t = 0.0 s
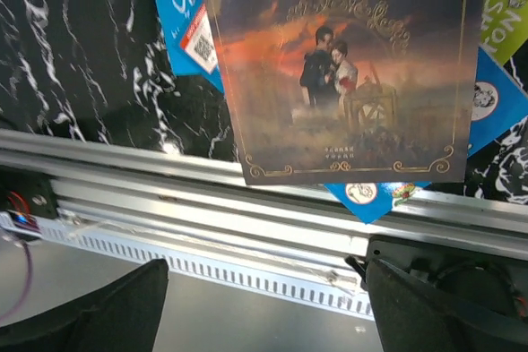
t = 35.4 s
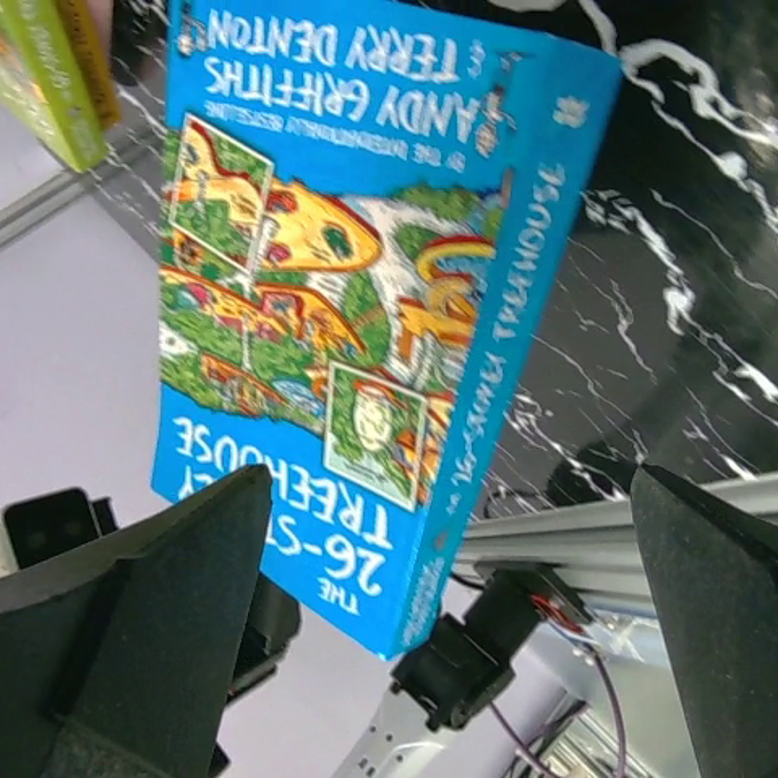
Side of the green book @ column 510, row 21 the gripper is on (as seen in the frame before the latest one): left
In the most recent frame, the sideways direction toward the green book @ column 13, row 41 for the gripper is left.
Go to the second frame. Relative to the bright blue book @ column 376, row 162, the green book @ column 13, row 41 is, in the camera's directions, 7.0 inches to the left, 3.8 inches up and 4.4 inches forward.
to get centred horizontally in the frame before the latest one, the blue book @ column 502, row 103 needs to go left.
